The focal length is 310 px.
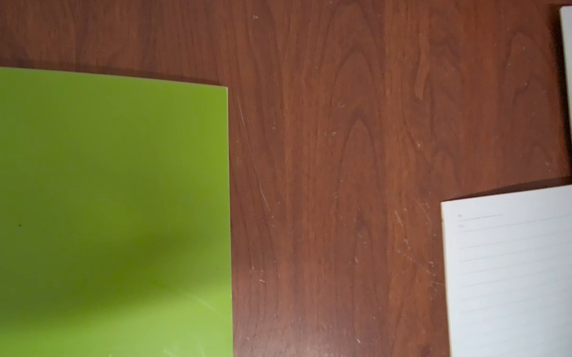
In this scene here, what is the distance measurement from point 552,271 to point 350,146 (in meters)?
0.183

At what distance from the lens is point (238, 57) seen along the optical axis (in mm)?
168

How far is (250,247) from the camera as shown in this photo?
0.165 metres

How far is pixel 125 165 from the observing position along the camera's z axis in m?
0.138

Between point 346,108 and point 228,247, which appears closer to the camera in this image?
point 228,247

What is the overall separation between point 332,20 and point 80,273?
0.599 ft

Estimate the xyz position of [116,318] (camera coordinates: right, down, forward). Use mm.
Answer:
(-80, 62, 133)

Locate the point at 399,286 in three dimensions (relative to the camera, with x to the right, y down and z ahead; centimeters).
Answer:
(6.8, 6.3, 20.0)

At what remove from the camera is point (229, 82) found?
0.165 m

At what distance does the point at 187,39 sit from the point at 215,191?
0.074m

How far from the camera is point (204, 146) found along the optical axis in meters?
0.154

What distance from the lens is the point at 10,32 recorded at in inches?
5.02

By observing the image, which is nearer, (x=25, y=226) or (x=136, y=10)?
(x=25, y=226)

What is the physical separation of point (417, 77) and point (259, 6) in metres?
0.105

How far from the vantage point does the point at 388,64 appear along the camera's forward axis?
0.668ft

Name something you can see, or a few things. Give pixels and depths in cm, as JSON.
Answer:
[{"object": "closed green notebook", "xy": [51, 223], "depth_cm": 12.2}]

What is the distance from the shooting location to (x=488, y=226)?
22.9 cm
